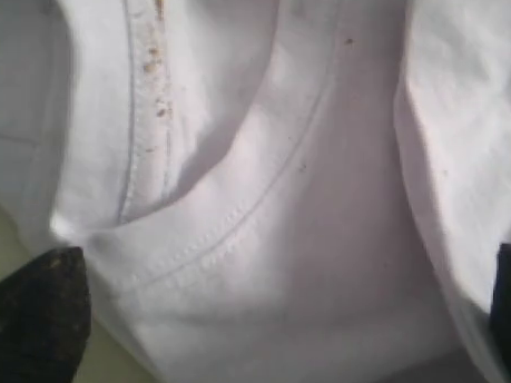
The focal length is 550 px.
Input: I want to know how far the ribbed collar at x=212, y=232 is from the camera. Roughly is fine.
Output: 117 mm
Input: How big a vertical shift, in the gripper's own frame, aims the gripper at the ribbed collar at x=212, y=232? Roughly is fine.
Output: up 12 mm
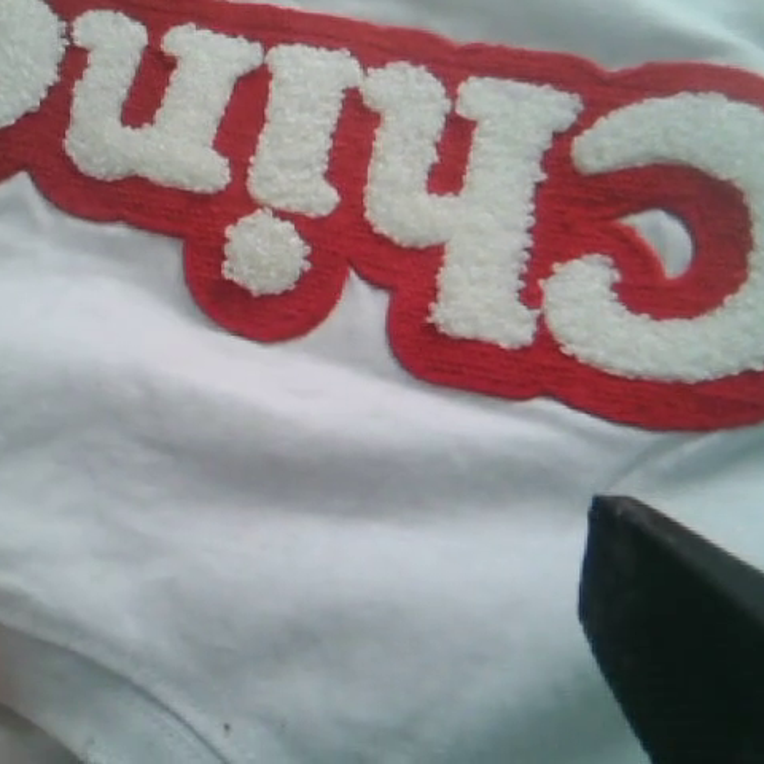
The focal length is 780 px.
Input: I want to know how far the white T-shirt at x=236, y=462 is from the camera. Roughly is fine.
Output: 167 mm
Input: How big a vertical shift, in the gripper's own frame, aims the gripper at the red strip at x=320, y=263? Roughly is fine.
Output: up 26 mm
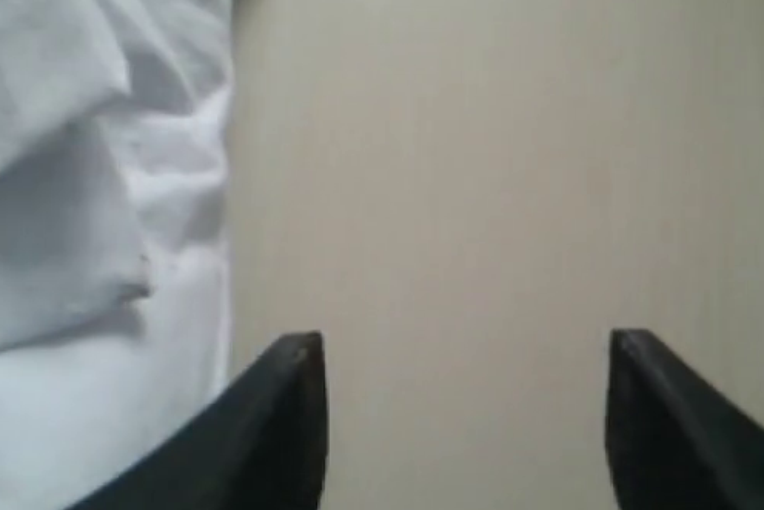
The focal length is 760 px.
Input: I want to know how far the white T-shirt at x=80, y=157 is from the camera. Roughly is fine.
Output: 165 mm
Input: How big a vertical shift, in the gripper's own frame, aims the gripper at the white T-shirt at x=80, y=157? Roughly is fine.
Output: up 19 mm
